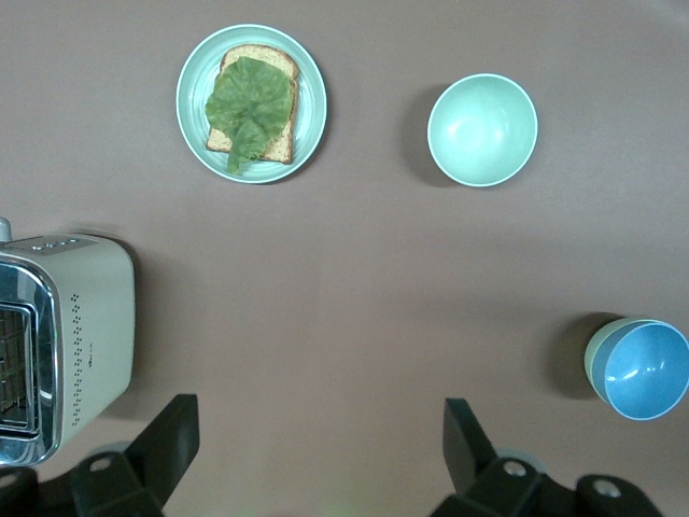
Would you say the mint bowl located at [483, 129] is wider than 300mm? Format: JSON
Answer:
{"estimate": false}
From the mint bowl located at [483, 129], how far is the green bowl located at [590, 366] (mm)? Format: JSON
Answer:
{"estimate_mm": 356}
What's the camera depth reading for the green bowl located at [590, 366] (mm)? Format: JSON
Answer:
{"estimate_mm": 571}
